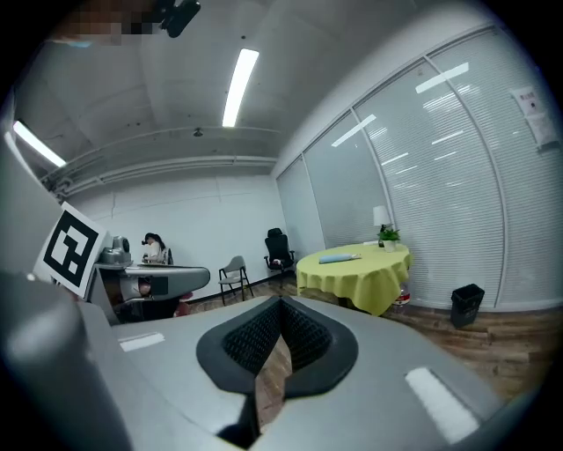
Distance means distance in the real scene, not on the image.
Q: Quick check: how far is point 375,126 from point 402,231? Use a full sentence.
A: The distance separating point 375,126 and point 402,231 is roughly 1.15m.
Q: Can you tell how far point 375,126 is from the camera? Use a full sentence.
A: Along the camera's viewing axis, point 375,126 is 1.06m out.
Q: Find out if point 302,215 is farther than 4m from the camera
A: no
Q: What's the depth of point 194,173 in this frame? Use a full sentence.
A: Point 194,173 appears at a camera distance of 2.54m.
